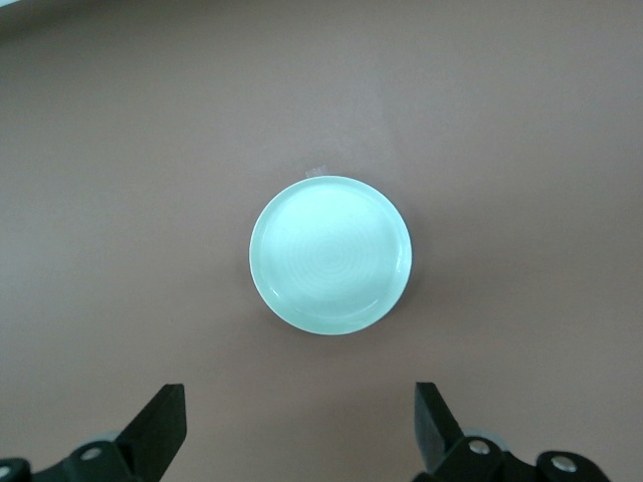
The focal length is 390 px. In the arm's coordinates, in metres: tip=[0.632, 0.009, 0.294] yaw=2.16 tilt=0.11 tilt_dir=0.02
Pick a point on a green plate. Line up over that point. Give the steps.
Green plate: pixel (332, 256)
Going straight down, the gripper lands at: (330, 253)
Offset right in the picture ≈ 0.001 m
Offset up in the picture ≈ -0.003 m
Picture right, in the arm's axes = (cos(yaw), sin(yaw)) = (cos(2.16), sin(2.16)) = (-0.556, 0.831)
Picture up, in the arm's axes = (-sin(yaw), cos(yaw)) = (-0.831, -0.556)
Move = offset right · picture right + offset up · picture up = 0.001 · (-0.556, 0.831) + (-0.003) · (-0.831, -0.556) = (0.002, 0.002) m
Target = tip + move = (0.632, 0.009) + (0.002, 0.002) = (0.634, 0.011) m
Length of the move = √(0.002² + 0.002²) = 0.003 m
Lined up before moving (within 0.02 m)? 0.003 < 0.02, so yes
